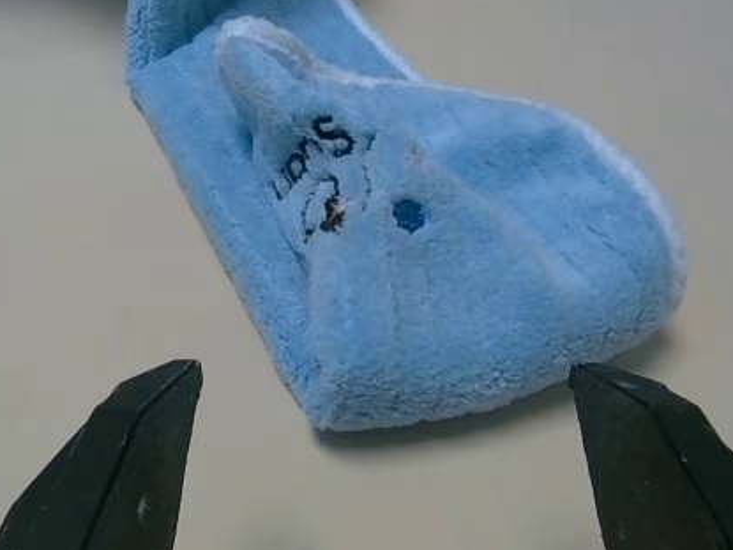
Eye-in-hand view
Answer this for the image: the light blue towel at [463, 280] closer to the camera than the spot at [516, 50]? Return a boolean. true
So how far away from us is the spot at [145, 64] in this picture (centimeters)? around 28.4 cm
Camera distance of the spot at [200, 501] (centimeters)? around 16.2 cm
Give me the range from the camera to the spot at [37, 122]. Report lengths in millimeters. around 256 mm
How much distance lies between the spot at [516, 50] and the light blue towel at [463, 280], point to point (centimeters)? around 18.8 cm
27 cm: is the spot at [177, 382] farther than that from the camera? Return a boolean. false
